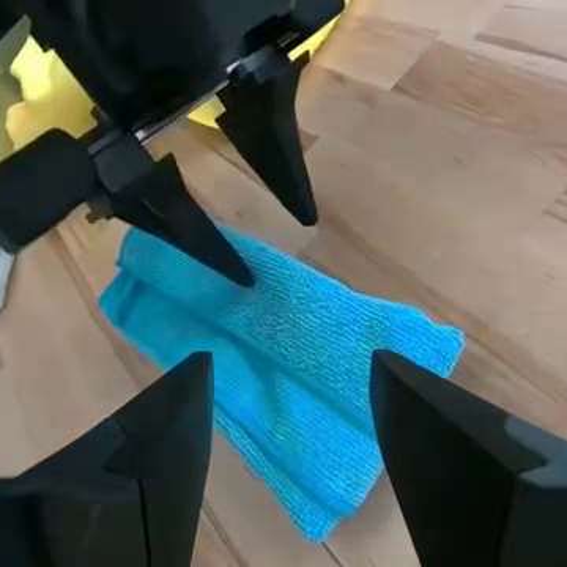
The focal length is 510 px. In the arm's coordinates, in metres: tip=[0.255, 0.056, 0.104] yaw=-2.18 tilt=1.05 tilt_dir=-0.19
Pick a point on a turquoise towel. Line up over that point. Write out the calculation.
Turquoise towel: at (287, 355)
Spot straight below the gripper: (454, 470)
Error right in the image ≈ -0.057 m
Error up in the image ≈ 0.054 m
Image right, in the arm's axes = (cos(yaw), sin(yaw)) = (cos(-2.18), sin(-2.18)) = (-0.572, -0.820)
Image up, in the arm's axes = (-sin(yaw), cos(yaw)) = (0.820, -0.572)
Move = error right × image right + error up × image up = -0.057 × (-0.572, -0.820) + 0.054 × (0.820, -0.572) = (0.077, 0.016) m
Target = tip + move = (0.255, 0.056) + (0.077, 0.016) = (0.332, 0.072) m
Length of the move = √(0.077² + 0.016²) = 0.079 m
Lined up already (within 0.02 m)? 0.079 ≥ 0.02, so no
